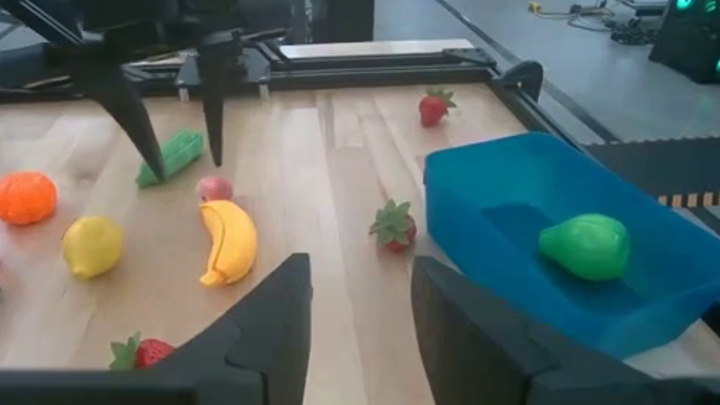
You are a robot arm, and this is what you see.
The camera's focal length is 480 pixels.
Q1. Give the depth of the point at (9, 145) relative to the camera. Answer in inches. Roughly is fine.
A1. Approximately 20 in.

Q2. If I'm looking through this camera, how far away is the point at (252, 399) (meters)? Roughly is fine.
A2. Approximately 0.05 m.

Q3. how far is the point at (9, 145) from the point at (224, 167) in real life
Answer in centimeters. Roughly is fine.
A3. Approximately 27 cm.

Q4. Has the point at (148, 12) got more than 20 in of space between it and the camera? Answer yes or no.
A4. No.

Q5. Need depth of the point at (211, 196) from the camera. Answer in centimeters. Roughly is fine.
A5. Approximately 42 cm.

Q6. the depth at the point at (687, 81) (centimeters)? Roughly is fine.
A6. Approximately 298 cm.

